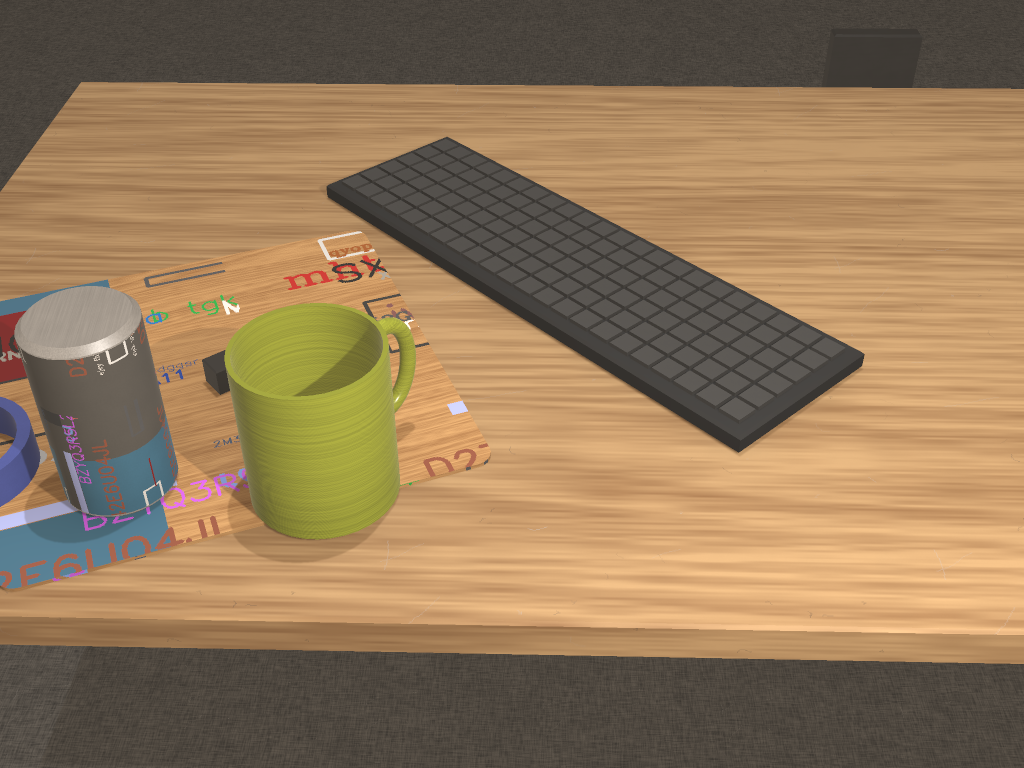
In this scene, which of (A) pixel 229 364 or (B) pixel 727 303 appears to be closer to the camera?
(A) pixel 229 364

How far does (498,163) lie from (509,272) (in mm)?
174

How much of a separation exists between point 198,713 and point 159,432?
3.804 ft

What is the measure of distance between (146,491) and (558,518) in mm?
238

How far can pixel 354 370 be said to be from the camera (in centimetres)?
71.0

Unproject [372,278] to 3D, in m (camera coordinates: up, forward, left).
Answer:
(0.079, 0.895, 0.104)

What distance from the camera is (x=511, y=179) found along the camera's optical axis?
98.4 cm

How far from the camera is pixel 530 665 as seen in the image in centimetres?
179.1

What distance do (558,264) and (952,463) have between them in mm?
310

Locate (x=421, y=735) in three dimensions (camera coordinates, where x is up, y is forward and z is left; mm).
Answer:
(-497, 1695, 128)

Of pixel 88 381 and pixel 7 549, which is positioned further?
pixel 7 549

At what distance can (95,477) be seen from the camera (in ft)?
2.208

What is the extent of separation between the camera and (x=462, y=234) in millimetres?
918

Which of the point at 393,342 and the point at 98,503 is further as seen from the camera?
the point at 393,342

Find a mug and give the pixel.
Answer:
(325, 437)

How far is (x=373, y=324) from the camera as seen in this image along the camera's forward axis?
673mm

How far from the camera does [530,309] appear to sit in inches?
33.22

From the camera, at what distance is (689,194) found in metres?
0.997
